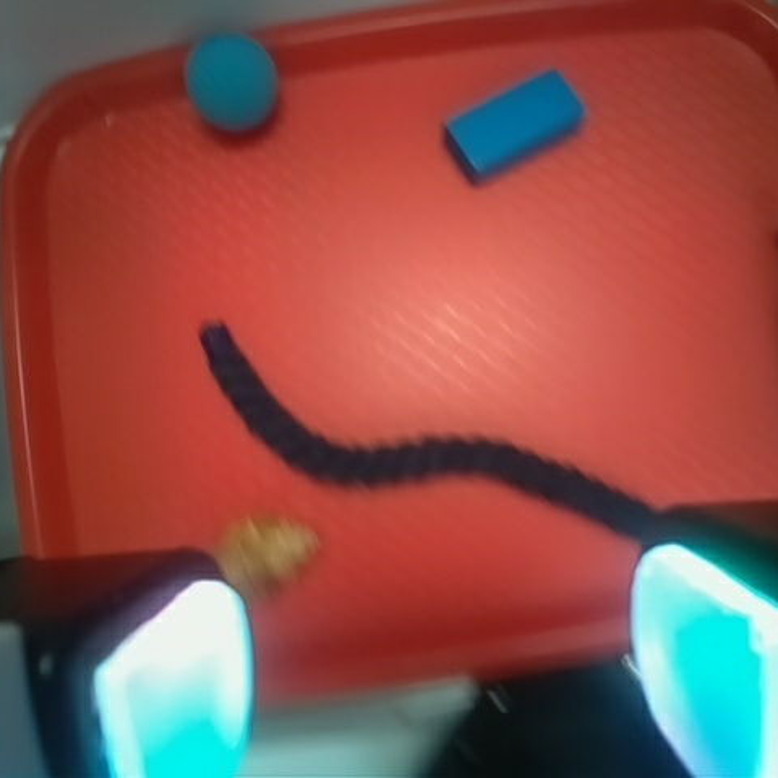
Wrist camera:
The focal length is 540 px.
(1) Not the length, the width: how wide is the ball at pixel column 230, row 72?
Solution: 4.0 cm.
